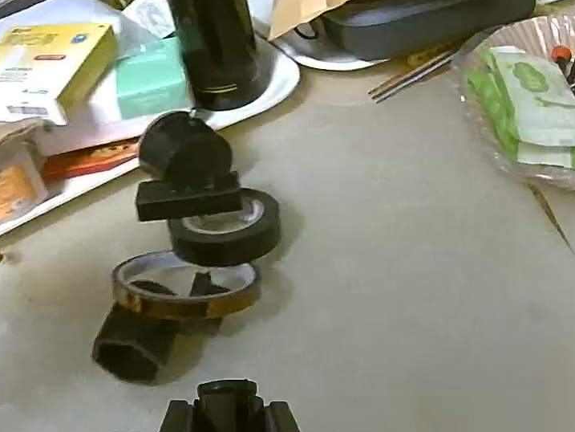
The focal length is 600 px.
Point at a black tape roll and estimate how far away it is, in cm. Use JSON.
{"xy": [229, 238], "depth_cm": 35.7}
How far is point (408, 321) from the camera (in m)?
0.330
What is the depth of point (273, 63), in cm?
52.3
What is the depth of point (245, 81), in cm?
49.1
